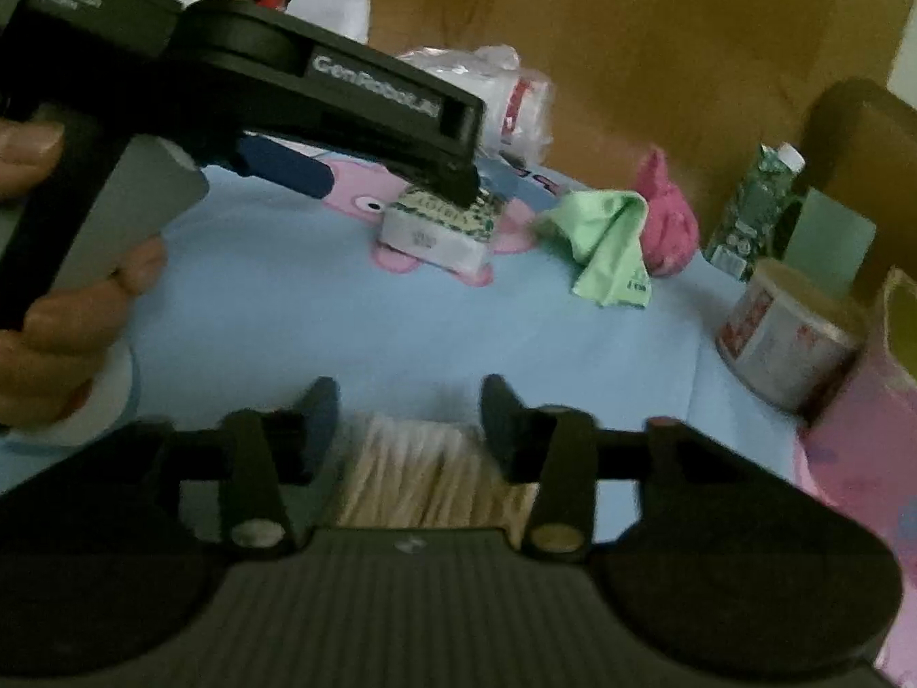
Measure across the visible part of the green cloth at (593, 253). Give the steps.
Real size ≈ 6.1 cm
Endpoints: (591, 190), (595, 303)
Apparent size = √((595 − 591)² + (303 − 190)²) = 113 px
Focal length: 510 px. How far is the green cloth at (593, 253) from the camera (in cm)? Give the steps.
Distance from the camera = focal length × real size / apparent size = 510 × 6.1 / 113 = 27.5 cm
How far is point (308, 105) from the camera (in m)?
0.113
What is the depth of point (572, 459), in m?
0.074
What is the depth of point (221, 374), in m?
0.157
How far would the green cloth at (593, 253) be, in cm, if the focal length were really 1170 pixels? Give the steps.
Distance from the camera = focal length × real size / apparent size = 1170 × 6.1 / 113 = 63.2 cm
